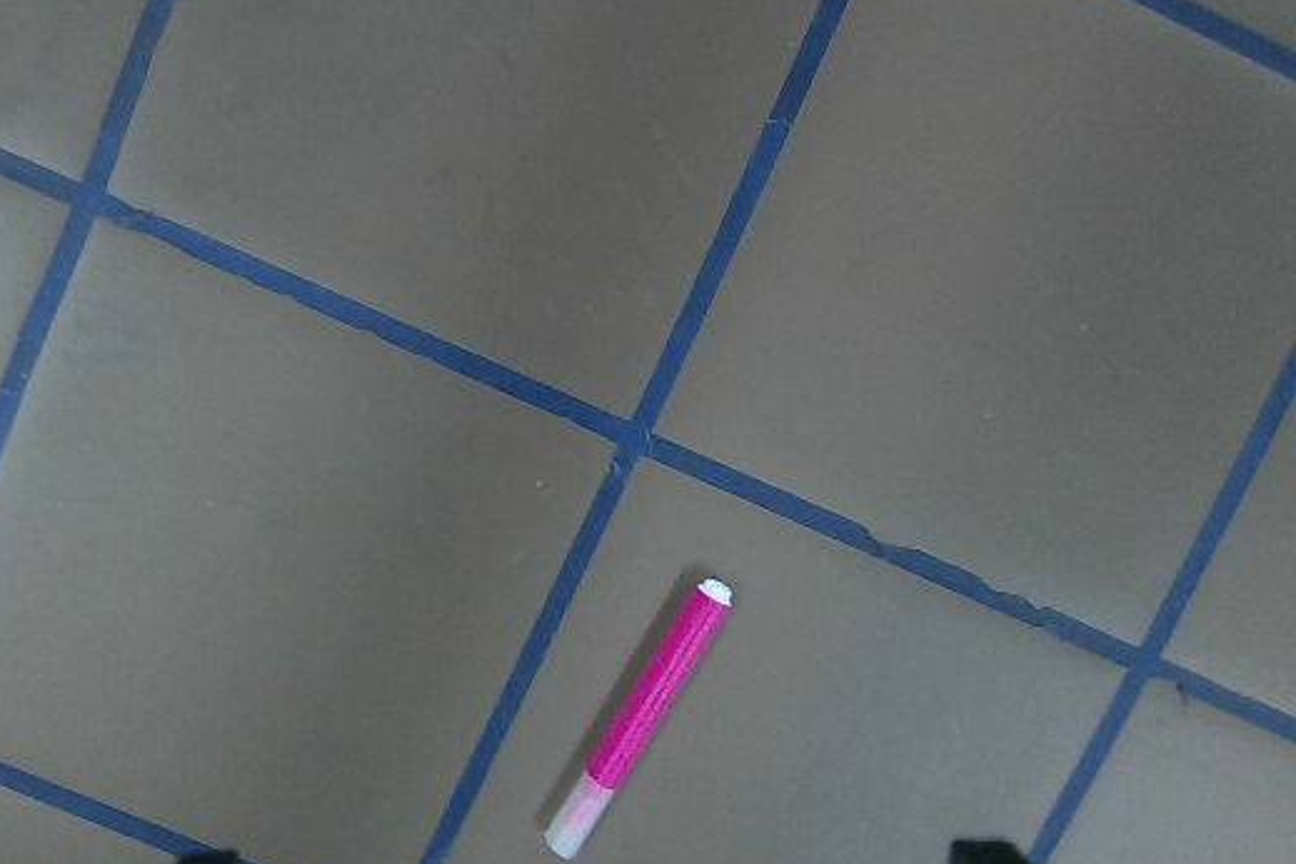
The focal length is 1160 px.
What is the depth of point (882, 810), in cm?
50.0
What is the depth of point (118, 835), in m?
0.499
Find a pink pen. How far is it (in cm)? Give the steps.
Position in the image: (700, 623)
Opposite edges: (555, 853), (723, 583)
Span in pixels = √((723 - 555)² + (853 - 583)²) = 318 px
True span ≈ 13.7 cm
Depth = focal length · true span / span in pixels = 1160 · 13.7 / 318 = 50.0 cm
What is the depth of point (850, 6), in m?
0.449
